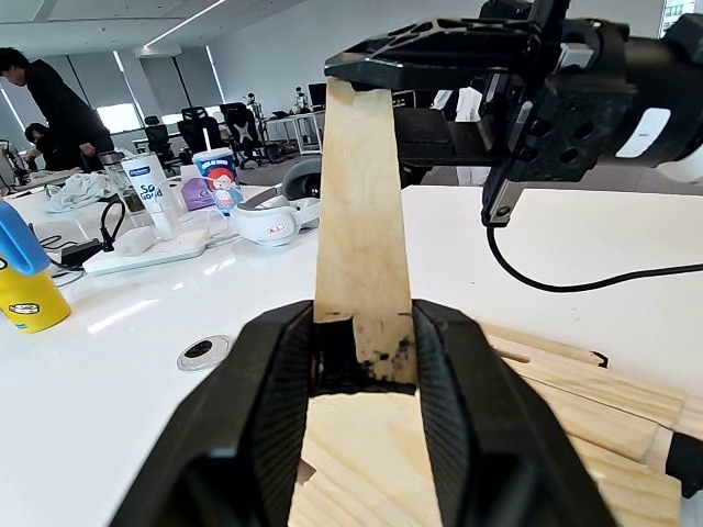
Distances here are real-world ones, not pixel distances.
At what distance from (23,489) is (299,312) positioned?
33.4 cm

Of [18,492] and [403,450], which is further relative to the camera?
[18,492]

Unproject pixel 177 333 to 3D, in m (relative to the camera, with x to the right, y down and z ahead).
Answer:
(-0.225, 0.057, 0.414)

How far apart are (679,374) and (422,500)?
22.2 centimetres

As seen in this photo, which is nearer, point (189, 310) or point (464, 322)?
point (464, 322)

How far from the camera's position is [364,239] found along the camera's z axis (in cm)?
10.5

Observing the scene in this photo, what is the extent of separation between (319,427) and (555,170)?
204mm

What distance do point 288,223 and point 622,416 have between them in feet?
1.678

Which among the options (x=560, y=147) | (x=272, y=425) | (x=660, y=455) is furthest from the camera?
(x=660, y=455)

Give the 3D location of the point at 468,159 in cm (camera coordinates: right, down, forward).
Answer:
(5.0, -5.9, 15.3)

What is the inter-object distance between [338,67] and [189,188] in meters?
0.958

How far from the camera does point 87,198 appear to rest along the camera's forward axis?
136.6cm

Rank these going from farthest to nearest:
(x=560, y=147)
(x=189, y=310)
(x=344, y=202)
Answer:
(x=189, y=310) > (x=560, y=147) > (x=344, y=202)

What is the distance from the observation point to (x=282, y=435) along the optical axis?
0.067m

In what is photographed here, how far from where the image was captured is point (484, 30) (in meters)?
0.129

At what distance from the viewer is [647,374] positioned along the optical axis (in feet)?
0.829

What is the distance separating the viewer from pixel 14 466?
10.78 inches

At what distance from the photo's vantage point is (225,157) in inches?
31.43

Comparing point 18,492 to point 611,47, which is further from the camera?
point 18,492

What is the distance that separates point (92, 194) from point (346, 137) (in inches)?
67.09

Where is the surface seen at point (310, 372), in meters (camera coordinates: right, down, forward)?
(-0.013, 0.022, 0.087)

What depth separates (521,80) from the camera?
133 millimetres

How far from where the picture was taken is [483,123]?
157 millimetres
